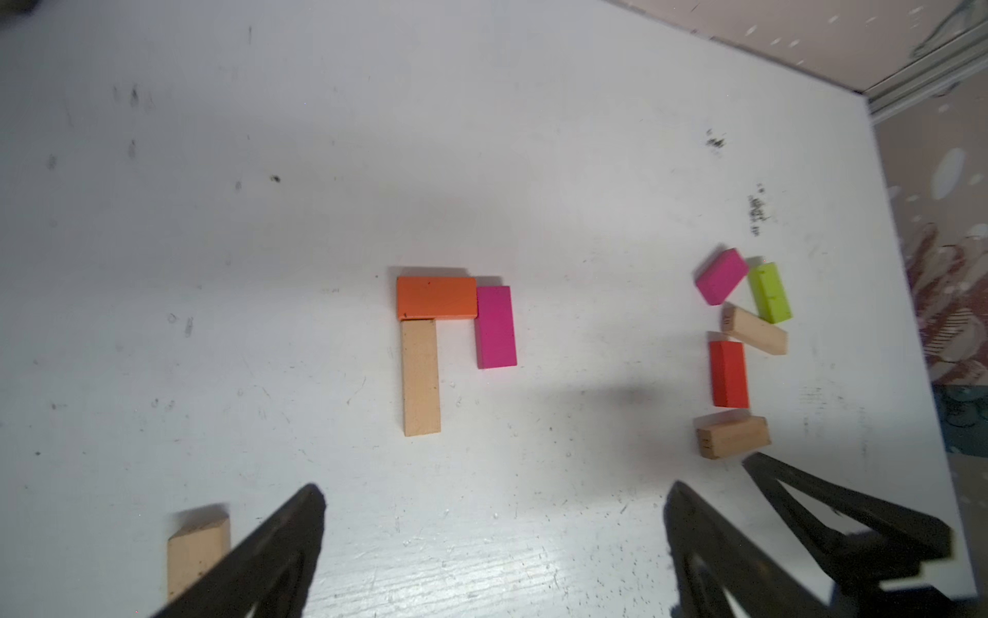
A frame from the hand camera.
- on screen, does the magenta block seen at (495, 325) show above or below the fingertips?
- Above.
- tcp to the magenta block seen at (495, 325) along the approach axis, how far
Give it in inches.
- 6.7in.
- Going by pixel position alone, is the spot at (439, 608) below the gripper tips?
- Yes.
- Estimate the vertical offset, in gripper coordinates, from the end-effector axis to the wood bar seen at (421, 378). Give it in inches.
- 2.7in down.
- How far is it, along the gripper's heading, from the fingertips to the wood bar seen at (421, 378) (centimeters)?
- 13.5cm.
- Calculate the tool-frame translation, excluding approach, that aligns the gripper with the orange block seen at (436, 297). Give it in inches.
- 1.6in to the left, then 1.0in down.
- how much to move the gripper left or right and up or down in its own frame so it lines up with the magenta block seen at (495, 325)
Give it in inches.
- 0.1in to the right, then 1.9in down.
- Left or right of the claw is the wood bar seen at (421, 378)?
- Left.
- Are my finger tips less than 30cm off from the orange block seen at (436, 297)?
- Yes.
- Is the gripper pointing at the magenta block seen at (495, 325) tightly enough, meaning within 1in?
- No.
